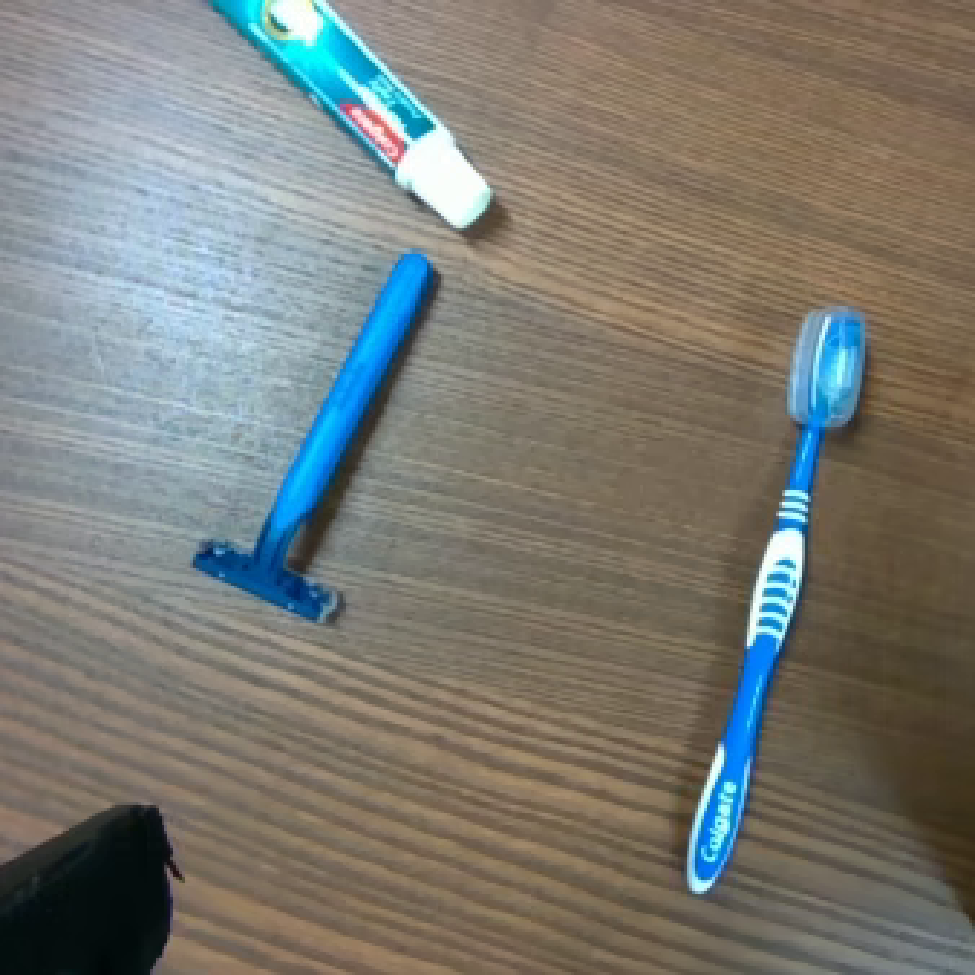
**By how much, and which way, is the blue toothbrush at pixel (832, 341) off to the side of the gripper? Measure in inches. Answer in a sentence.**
Measured left/right from the fingertips, the blue toothbrush at pixel (832, 341) sits 2.4 in right.

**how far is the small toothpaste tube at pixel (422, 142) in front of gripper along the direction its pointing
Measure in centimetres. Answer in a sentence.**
The gripper's remaining advance to be level with the small toothpaste tube at pixel (422, 142) is 21.8 cm.

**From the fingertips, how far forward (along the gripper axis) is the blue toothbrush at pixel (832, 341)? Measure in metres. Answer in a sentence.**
Depth-wise, along the approach, the blue toothbrush at pixel (832, 341) lies in front of the fingers by 0.202 m.

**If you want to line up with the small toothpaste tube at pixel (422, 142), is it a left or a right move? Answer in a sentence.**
To center on the small toothpaste tube at pixel (422, 142), the arm must translate left.

